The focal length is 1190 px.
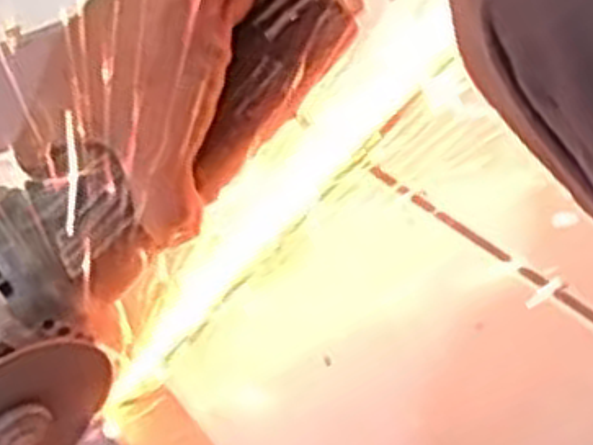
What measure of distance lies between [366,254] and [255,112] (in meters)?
0.123

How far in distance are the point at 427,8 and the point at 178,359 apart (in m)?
0.195

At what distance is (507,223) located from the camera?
0.577 m

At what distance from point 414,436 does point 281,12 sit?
0.205 m

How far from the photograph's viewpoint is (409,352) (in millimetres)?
569

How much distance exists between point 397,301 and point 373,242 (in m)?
0.031

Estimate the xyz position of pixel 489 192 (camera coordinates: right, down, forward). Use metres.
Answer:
(0.092, -0.015, 0.572)

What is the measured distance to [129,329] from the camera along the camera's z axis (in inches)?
21.06

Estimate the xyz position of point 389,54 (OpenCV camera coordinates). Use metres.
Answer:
(0.041, -0.074, 0.528)

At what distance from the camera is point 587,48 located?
9.88 inches

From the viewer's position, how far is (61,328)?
0.493 m

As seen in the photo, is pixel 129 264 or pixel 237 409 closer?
pixel 129 264

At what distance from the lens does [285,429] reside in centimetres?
55.2

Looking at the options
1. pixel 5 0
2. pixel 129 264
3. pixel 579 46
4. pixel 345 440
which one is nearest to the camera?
pixel 579 46

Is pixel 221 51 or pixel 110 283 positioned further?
pixel 110 283

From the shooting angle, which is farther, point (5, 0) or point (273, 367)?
point (5, 0)

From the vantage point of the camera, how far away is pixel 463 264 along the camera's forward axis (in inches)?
22.93

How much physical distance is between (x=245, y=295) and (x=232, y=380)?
0.041 meters

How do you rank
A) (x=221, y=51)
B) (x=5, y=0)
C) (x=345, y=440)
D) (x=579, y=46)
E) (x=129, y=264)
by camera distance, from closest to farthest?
1. (x=579, y=46)
2. (x=221, y=51)
3. (x=129, y=264)
4. (x=345, y=440)
5. (x=5, y=0)

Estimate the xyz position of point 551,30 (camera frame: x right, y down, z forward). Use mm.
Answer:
(55, -41, 255)

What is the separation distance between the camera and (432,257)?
584 mm

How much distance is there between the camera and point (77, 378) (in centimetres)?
50.3

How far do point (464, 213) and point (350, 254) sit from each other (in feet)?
0.193
